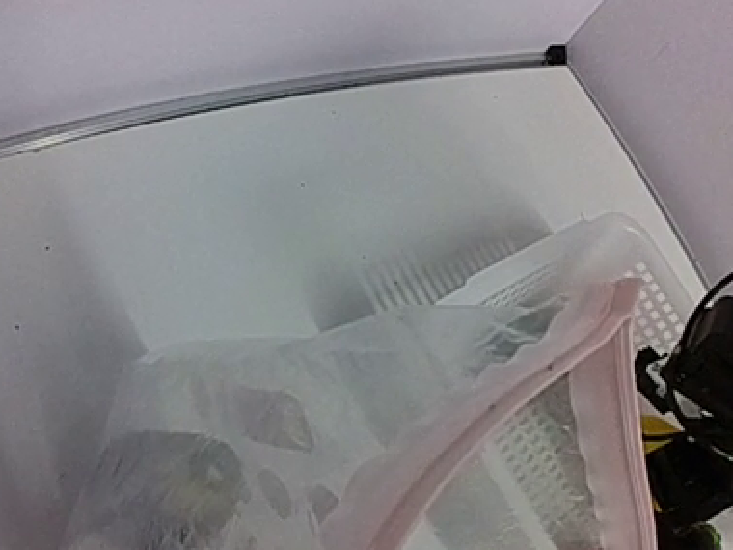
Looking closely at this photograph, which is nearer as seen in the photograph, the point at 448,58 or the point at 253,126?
the point at 253,126

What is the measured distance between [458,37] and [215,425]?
1.595 feet

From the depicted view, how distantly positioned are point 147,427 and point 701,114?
66.5 cm

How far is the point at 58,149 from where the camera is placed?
1.583ft

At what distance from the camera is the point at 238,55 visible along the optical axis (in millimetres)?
550

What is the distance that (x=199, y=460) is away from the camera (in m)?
0.425

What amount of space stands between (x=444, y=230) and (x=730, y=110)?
378 mm

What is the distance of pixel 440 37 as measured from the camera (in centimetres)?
67.4

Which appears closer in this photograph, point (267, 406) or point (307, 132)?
point (267, 406)

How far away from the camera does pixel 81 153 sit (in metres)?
0.488

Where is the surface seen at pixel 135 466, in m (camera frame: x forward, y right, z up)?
(0.402, -0.152, -0.125)

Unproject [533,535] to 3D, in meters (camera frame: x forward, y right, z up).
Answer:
(0.460, 0.128, -0.196)

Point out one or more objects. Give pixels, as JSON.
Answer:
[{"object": "zipper", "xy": [527, 367]}]

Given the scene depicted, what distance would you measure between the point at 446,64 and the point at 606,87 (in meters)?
0.226

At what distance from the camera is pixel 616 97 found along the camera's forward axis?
2.525ft

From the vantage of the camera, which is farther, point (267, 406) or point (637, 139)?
point (637, 139)

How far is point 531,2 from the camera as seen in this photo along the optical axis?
0.682 meters

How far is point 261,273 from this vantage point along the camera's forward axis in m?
0.499
